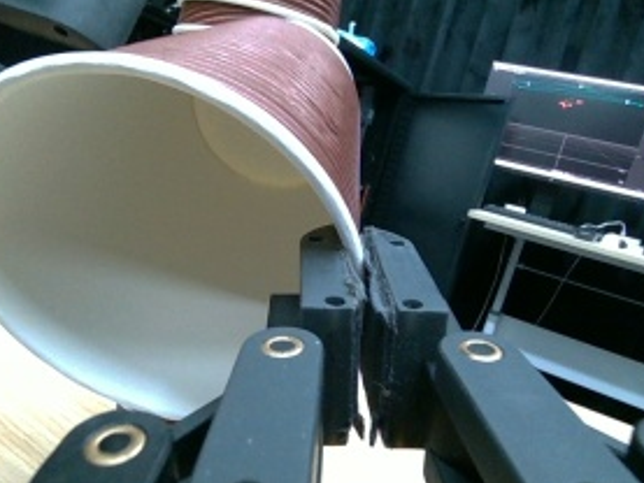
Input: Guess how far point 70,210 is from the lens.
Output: 0.121 meters
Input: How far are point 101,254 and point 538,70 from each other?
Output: 1.912 meters
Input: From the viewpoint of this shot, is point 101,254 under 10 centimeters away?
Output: Nope
